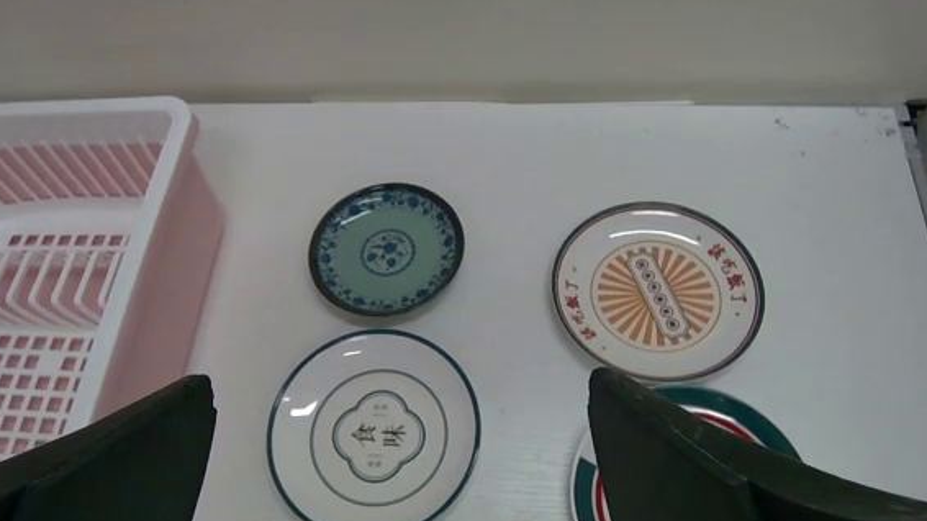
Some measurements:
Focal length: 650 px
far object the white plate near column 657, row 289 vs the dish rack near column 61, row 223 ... the dish rack
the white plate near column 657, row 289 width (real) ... 17.7 centimeters
